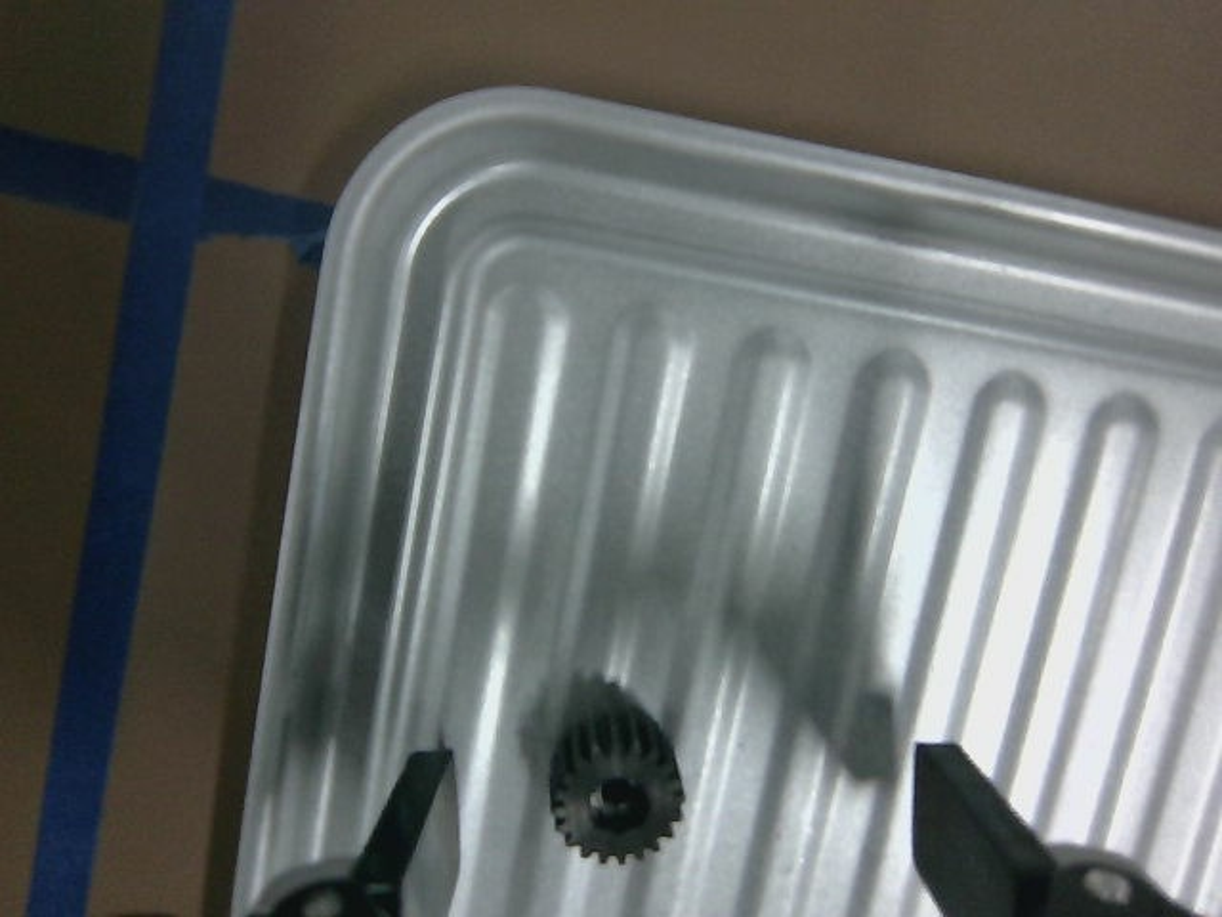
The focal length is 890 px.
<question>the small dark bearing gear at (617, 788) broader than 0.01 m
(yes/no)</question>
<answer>yes</answer>
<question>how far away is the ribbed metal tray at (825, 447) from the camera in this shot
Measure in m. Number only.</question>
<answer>0.146</answer>
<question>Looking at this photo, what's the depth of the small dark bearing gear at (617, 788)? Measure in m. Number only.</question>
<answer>0.142</answer>
